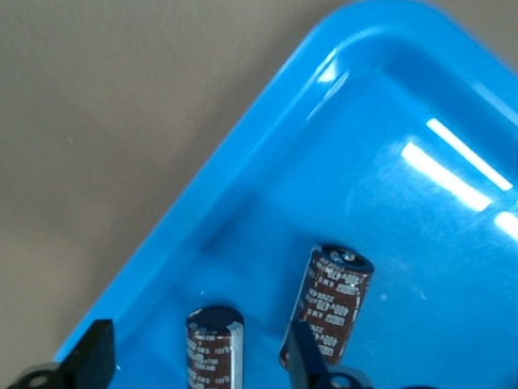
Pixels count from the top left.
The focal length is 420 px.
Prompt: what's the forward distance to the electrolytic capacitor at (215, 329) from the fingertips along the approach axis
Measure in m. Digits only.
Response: 0.037

